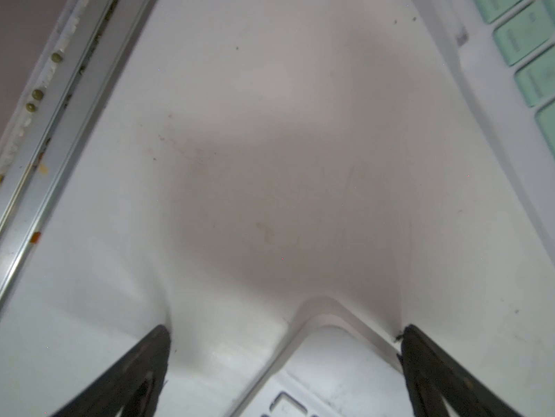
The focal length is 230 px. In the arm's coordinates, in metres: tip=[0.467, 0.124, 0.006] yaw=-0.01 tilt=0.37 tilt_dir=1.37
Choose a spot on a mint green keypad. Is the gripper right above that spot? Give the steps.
Mint green keypad: at (523, 33)
Where the gripper would land: (283, 326)
Error right in the picture ~ 0.085 m
Error up in the picture ~ 0.108 m
Picture right, in the arm's axes = (cos(yaw), sin(yaw)) = (cos(-0.01), sin(-0.01)) = (1.000, -0.010)
Picture up, in the arm's axes = (-sin(yaw), cos(yaw)) = (0.010, 1.000)
Move = error right * picture right + error up * picture up = 0.085 * (1.000, -0.010) + 0.108 * (0.010, 1.000) = (0.086, 0.107) m
Target = tip + move = (0.467, 0.124) + (0.086, 0.107) = (0.553, 0.231) m
Distance to move = sqrt(0.086**2 + 0.107**2) = 0.137 m
Lined up (within 0.02 m)? 0.137 >= 0.02, so no
